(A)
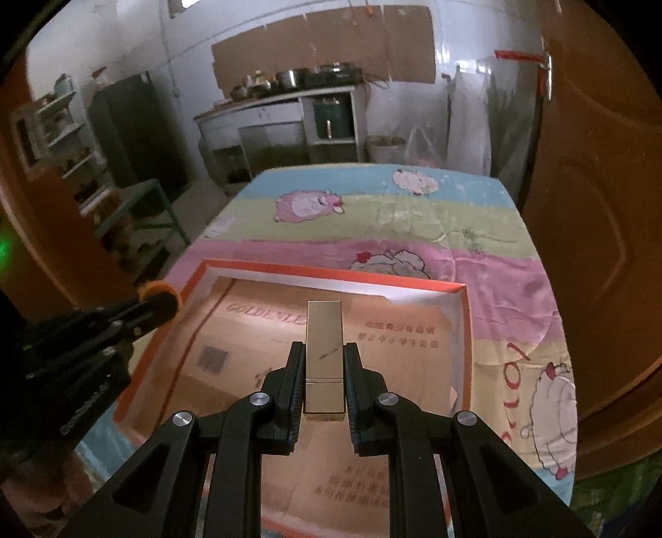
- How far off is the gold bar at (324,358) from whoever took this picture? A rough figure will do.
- About 111 mm.
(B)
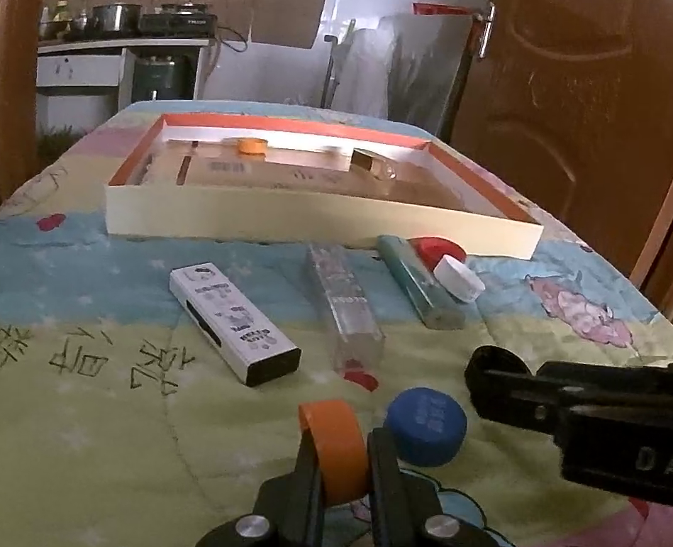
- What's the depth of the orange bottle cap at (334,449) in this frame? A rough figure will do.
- Approximately 99 mm.
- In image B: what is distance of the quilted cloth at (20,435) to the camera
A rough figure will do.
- Depth: 112 mm.
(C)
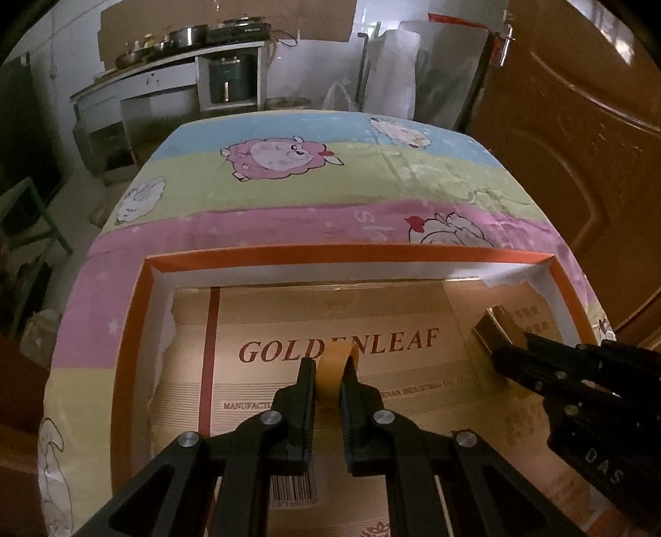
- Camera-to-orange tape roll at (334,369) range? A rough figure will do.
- Estimated at 103 mm.
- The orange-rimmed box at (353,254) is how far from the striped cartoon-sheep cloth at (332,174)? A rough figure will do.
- I get 132 mm.
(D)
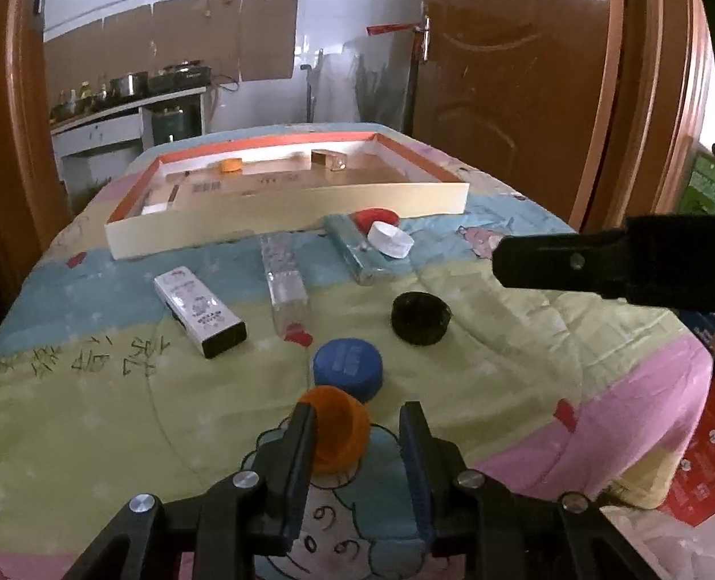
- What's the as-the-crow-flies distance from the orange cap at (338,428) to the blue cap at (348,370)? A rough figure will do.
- 29 mm
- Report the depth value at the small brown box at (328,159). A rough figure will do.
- Roughly 377 mm.
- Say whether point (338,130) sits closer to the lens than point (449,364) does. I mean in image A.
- no
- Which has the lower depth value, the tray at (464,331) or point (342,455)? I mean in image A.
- That would be point (342,455).
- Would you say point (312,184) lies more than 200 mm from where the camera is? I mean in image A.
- yes
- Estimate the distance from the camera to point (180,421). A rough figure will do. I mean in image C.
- It's 99 mm away.
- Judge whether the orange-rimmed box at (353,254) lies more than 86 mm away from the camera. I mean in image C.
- yes
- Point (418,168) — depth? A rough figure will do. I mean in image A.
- Approximately 457 mm.
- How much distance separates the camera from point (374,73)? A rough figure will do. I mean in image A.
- It's roughly 1336 mm from the lens.
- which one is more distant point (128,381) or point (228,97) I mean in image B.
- Point (228,97) is further.
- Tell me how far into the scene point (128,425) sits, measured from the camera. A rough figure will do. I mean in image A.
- Looks like 172 mm.
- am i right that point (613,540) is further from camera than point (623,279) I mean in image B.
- no
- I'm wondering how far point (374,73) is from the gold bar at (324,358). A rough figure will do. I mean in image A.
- Estimated: 1990 mm.
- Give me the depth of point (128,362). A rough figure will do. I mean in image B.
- It's about 155 mm away.
